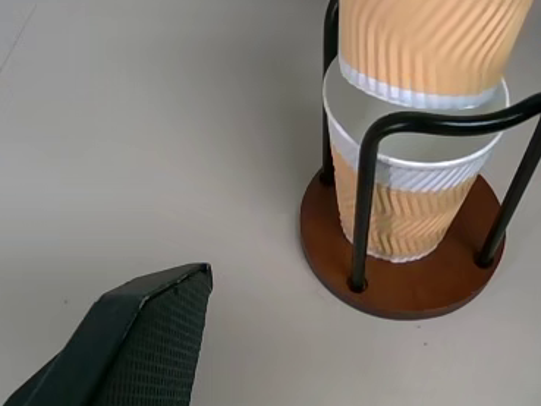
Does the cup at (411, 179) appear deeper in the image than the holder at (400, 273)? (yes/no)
No
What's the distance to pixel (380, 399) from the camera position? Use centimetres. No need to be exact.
Roughly 25 cm.
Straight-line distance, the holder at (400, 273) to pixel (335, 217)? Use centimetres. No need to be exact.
About 4 cm, straight-line.
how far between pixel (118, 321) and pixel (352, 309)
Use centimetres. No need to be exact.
Just about 21 cm.
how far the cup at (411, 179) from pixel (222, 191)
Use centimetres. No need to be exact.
Best guess: 13 cm.
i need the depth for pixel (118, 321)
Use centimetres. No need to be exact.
Close to 7 cm.
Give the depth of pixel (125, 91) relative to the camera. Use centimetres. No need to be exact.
Looks like 36 cm.
